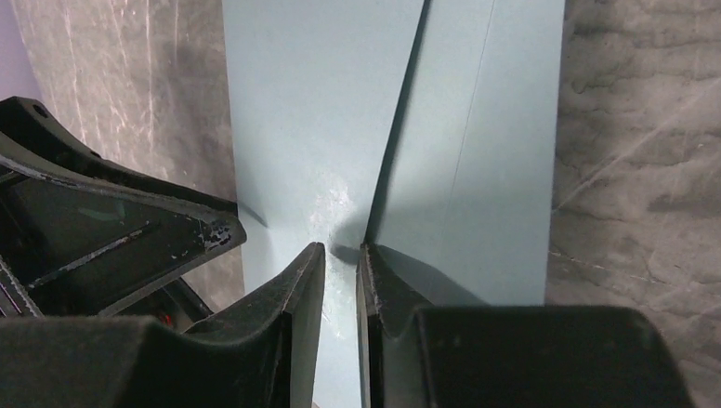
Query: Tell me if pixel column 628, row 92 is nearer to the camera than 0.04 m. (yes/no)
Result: no
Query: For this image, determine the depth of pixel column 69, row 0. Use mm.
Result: 288 mm from the camera.
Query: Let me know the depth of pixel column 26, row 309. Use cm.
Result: Depth: 14.9 cm.
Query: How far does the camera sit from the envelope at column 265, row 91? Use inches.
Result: It's about 6.3 in away.
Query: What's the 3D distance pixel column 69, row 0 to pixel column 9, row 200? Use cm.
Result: Somewhere around 21.6 cm.
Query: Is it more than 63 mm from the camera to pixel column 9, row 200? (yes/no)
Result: yes
